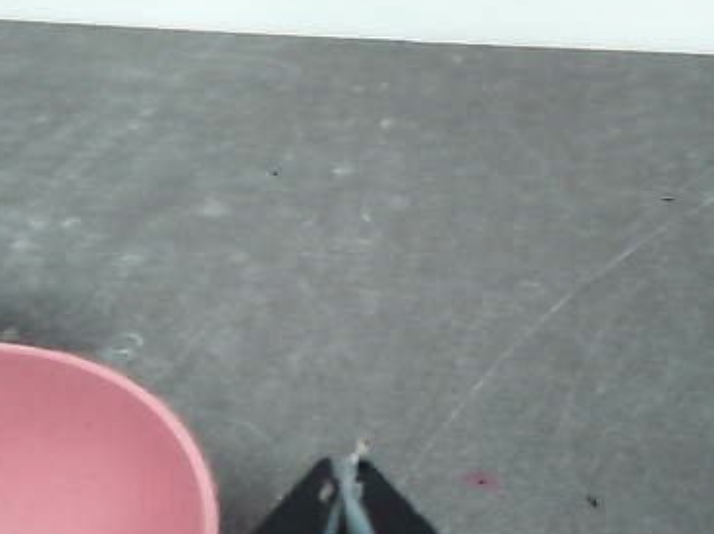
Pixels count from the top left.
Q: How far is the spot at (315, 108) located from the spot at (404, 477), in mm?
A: 376 mm
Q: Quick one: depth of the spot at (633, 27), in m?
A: 0.758 m
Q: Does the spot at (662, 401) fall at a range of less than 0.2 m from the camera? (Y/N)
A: N
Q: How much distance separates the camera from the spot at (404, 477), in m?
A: 0.305 m
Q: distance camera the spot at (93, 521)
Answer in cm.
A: 23.6 cm
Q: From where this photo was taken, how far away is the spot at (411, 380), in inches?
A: 13.9 in
